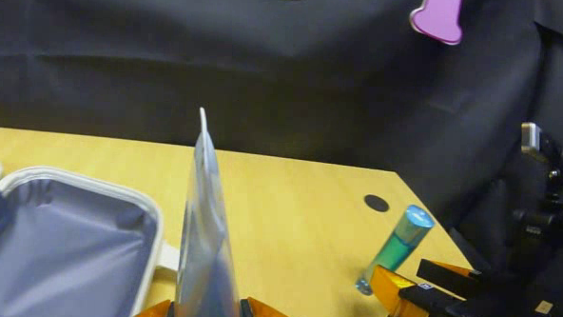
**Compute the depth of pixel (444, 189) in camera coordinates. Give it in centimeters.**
77 centimeters

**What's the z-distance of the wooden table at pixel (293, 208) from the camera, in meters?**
0.45 meters

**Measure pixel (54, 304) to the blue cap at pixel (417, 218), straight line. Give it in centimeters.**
37 centimeters

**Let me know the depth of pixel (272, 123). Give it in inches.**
22 inches

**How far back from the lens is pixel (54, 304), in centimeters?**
19 centimeters

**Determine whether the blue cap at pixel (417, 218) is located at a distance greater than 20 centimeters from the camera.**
yes

